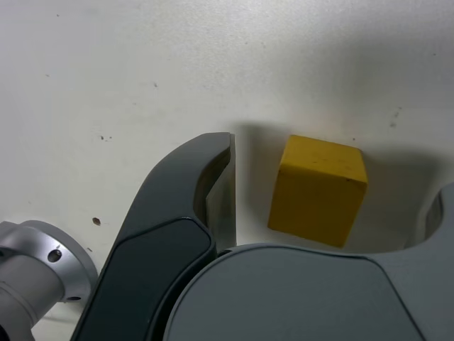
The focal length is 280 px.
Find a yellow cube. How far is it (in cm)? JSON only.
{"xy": [316, 188], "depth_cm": 12.2}
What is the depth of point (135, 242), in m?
0.07
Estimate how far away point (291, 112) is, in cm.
15.2
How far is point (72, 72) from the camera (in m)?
0.18
